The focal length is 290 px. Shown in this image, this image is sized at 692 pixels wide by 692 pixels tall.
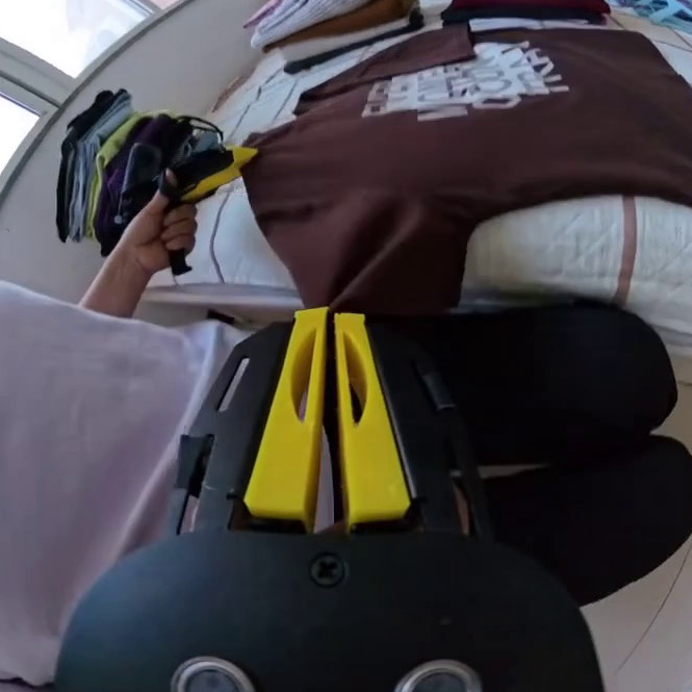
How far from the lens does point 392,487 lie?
6.4 cm

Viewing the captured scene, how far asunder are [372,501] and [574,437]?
251 millimetres

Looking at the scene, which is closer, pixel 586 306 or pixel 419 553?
pixel 419 553

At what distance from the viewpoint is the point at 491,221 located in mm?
245

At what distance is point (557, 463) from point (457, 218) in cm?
25.7

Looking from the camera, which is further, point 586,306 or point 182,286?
point 182,286

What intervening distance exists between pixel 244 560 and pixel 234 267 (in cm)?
48.8

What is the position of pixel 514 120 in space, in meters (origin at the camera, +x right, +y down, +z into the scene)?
(0.179, -0.235, 0.224)

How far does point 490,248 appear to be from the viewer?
255 millimetres

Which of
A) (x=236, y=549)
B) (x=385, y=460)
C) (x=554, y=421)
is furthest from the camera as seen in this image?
(x=554, y=421)

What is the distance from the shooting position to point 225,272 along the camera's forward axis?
1.598ft

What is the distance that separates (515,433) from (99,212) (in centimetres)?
95.8

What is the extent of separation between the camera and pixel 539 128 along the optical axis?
209 mm

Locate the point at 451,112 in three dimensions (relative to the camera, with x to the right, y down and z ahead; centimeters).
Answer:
(12.6, -27.0, 26.7)

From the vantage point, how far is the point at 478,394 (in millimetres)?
270

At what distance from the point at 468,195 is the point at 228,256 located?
0.385 metres

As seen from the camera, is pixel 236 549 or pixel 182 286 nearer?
pixel 236 549

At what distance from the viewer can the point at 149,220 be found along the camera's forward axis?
0.300 m

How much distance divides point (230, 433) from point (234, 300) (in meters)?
0.532

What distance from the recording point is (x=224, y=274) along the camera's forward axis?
0.492 meters

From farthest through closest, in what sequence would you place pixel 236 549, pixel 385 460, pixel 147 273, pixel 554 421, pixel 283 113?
pixel 283 113 → pixel 147 273 → pixel 554 421 → pixel 385 460 → pixel 236 549

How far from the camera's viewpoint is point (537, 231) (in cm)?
22.3

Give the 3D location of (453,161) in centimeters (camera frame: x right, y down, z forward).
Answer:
(10.7, -18.0, 24.6)
